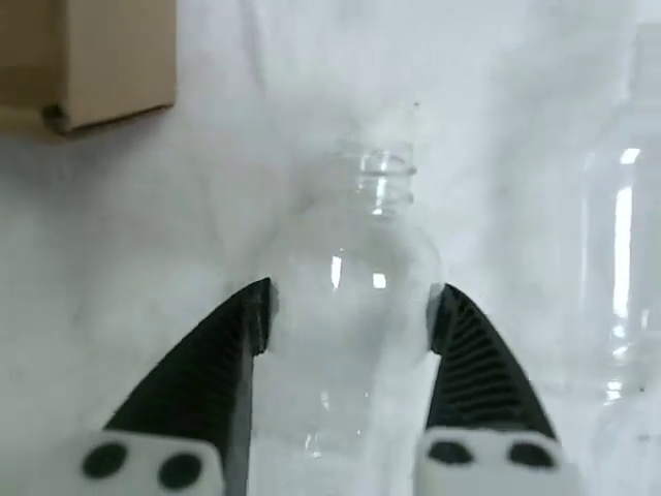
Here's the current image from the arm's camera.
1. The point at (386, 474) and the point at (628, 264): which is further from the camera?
The point at (386, 474).
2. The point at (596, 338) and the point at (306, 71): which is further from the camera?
The point at (596, 338).
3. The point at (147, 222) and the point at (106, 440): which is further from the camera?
The point at (147, 222).
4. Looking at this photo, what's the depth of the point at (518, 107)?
5.1 inches.
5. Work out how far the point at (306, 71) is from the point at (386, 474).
5.5 inches.
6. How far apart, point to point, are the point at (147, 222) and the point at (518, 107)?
4.5 inches.
